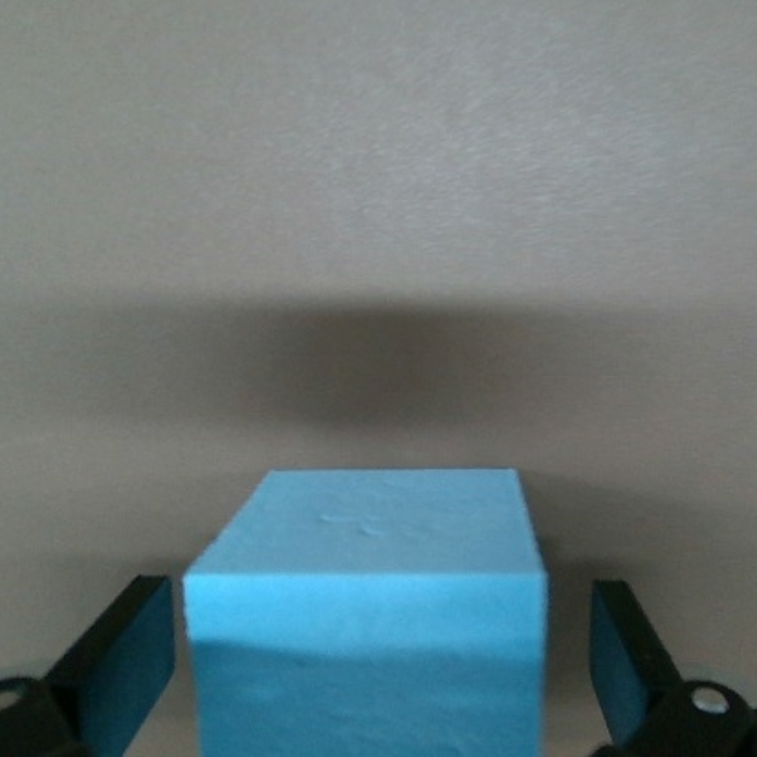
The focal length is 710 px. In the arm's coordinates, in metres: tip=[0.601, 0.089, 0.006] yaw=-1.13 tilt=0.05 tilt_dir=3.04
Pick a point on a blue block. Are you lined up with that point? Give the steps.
Blue block: at (369, 602)
Spot straight below the gripper: (384, 593)
Gap right in the picture ≈ 0.002 m
Gap up in the picture ≈ 0.023 m
Picture right, in the arm's axes = (cos(yaw), sin(yaw)) = (cos(-1.13), sin(-1.13)) = (0.427, -0.904)
Picture up, in the arm's axes = (-sin(yaw), cos(yaw)) = (0.904, 0.427)
Move = gap right * picture right + gap up * picture up = 0.002 * (0.427, -0.904) + 0.023 * (0.904, 0.427) = (0.022, 0.008) m
New position = tip + move = (0.601, 0.089) + (0.022, 0.008) = (0.623, 0.097) m
Distance to move = sqrt(0.022^2 + 0.008^2) = 0.023 m
Lined up (within 0.02 m)? 0.023 >= 0.02, so no
